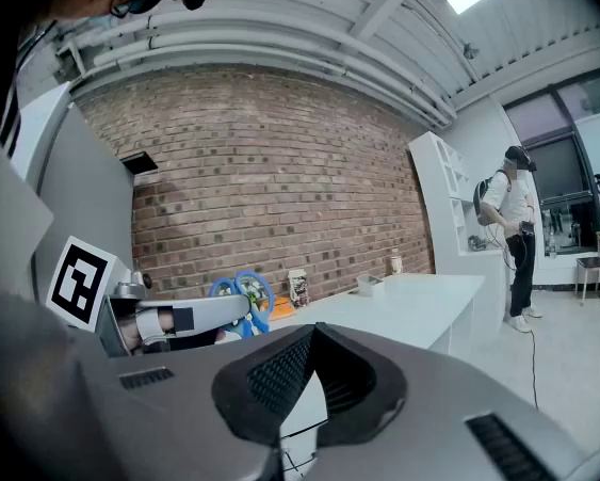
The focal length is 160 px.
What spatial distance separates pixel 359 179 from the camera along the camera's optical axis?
1058mm

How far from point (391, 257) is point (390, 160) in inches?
33.91

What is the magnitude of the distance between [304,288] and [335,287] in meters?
0.248

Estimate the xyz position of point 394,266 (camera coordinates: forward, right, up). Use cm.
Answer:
(98.3, 64.5, -17.5)

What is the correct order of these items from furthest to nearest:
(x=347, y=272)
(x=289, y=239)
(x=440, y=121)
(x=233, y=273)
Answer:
(x=440, y=121) → (x=347, y=272) → (x=289, y=239) → (x=233, y=273)

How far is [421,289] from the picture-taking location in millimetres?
634

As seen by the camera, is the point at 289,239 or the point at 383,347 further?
the point at 289,239

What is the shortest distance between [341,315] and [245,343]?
0.612m

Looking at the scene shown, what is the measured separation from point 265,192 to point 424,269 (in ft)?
4.819

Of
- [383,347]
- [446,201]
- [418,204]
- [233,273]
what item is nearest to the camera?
[383,347]

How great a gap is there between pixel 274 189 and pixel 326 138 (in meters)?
0.560

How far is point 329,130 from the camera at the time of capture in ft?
3.369

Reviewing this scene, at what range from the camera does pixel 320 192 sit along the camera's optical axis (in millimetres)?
941

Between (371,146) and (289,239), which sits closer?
(289,239)

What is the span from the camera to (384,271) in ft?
3.422

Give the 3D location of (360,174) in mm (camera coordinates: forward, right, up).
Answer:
(1068, 430, 481)

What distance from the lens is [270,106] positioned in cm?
89.6

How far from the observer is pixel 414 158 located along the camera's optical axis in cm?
125.5

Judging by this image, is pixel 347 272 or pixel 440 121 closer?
pixel 347 272

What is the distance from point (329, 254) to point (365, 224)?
1.125ft

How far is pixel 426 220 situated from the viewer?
1.313 m

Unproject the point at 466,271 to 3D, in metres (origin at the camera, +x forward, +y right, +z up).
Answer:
(0.914, 1.348, -0.249)

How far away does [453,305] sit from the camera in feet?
1.315
